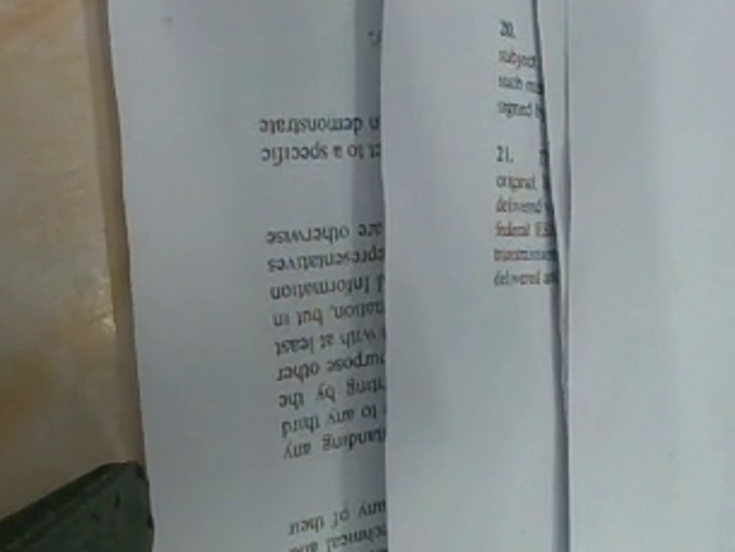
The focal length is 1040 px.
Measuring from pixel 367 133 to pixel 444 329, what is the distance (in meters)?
0.037

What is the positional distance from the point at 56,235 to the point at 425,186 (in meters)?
0.062

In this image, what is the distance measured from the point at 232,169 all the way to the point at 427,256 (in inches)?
1.53

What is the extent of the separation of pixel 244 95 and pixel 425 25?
0.036 meters

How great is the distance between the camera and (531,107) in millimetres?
190

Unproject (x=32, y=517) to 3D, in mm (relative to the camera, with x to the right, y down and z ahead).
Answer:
(-39, 28, 123)

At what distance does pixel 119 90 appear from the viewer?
149mm

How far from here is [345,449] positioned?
0.173 metres

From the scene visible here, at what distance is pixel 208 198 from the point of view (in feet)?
0.516

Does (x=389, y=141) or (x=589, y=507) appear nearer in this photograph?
(x=389, y=141)

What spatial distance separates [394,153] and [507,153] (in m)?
0.025

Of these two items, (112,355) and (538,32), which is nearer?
(112,355)

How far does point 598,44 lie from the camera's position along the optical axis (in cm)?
19.8

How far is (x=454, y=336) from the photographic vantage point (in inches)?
7.25

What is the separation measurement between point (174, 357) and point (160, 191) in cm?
2.4

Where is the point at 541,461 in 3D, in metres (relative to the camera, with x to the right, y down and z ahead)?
(0.034, 0.036, 0.198)

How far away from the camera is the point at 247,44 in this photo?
0.159 metres

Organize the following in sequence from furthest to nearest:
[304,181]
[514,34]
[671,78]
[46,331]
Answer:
1. [671,78]
2. [514,34]
3. [304,181]
4. [46,331]

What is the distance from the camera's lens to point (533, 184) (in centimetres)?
19.2

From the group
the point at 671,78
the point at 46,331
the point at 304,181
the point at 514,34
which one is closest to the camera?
the point at 46,331

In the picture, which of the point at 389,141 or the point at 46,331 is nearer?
the point at 46,331

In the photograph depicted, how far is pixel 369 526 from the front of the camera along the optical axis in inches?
6.95

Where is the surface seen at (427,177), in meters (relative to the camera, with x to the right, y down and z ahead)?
(0.011, -0.017, 0.179)
